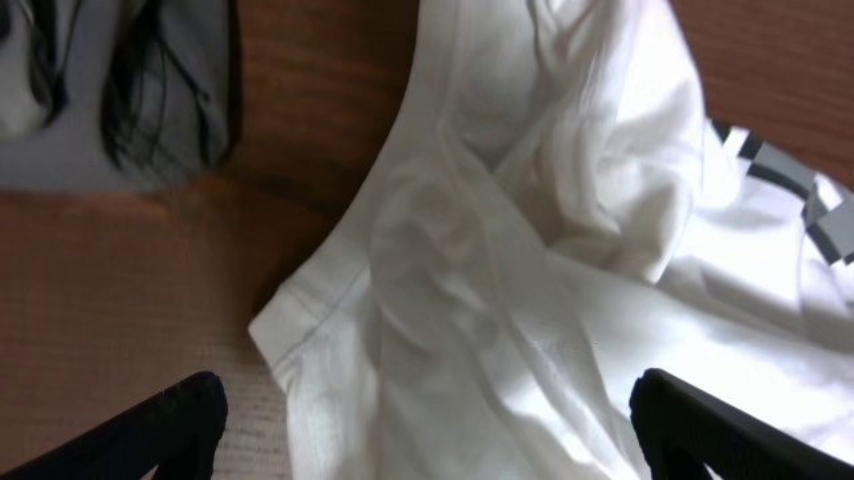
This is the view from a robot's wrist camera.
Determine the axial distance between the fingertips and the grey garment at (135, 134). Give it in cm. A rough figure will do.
6 cm.
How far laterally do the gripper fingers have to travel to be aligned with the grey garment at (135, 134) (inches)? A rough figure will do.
Left: 4 in.
